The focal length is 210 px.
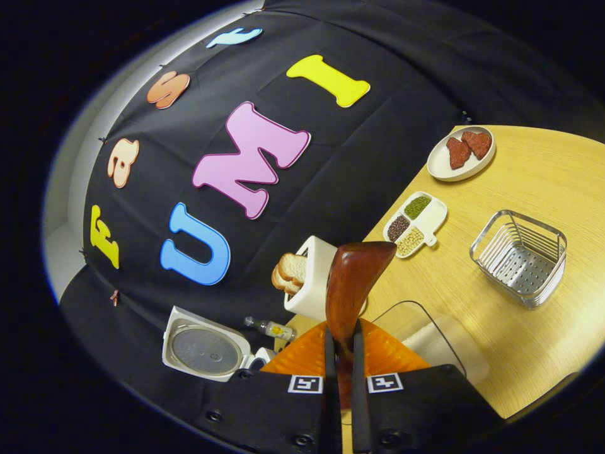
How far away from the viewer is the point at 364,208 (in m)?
0.674

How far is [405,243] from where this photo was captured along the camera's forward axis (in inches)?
15.71

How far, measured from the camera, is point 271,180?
655 mm

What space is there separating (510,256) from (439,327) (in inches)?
6.16

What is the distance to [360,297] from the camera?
0.301ft

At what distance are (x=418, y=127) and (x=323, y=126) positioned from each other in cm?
35.2

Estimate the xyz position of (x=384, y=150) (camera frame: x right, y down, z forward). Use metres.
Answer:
(0.266, -0.301, 0.606)

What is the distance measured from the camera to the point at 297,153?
62.3 cm

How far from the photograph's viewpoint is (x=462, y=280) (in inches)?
8.87

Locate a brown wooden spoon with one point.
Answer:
(353,278)

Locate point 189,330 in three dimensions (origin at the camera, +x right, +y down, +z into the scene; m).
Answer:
(-0.294, 0.274, 0.376)

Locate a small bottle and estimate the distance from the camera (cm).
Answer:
(269,327), 58.2 cm

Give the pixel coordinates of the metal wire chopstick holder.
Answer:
(520, 259)

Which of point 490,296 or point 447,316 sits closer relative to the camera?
point 490,296

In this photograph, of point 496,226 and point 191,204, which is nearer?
point 496,226

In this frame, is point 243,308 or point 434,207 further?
point 243,308

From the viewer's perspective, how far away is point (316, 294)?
383mm

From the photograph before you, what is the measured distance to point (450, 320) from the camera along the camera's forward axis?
0.200 meters

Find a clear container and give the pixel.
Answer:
[429,337]

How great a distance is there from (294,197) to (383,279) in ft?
1.357

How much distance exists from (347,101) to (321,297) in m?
0.674
